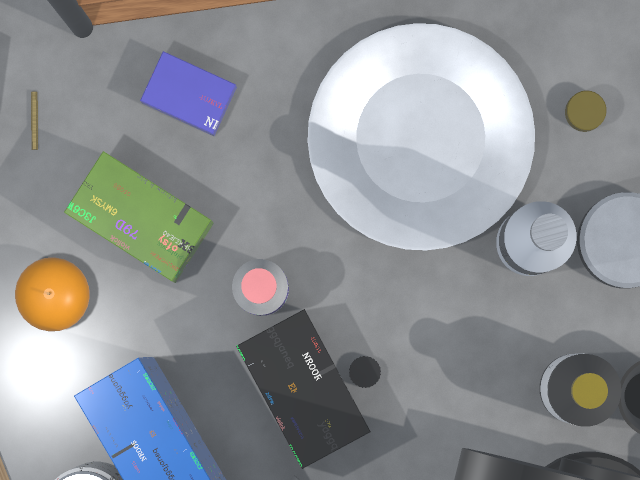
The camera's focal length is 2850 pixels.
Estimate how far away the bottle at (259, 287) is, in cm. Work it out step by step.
True size ≈ 4.8 cm
Endpoints: (247, 262), (272, 312)
Size in pixels = √((272 - 247)² + (312 - 262)²) = 56 px
Distance = focal length × true size / size in pixels = 2850 × 4.8 / 56 = 244.3 cm
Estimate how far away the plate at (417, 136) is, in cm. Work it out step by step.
True size ≈ 20.2 cm
Endpoints: (308, 136), (534, 136)
Size in pixels = 534 - 308 = 226 px
Distance = focal length × true size / size in pixels = 2850 × 20.2 / 226 = 254.7 cm
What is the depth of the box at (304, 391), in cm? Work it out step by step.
True size ≈ 12.2 cm
Endpoints: (270, 327), (336, 450)
Size in pixels = √((336 - 270)² + (450 - 327)²) = 140 px
Distance = focal length × true size / size in pixels = 2850 × 12.2 / 140 = 248.4 cm
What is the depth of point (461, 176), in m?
2.557
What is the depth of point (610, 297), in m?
2.557
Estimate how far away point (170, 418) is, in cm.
234.3
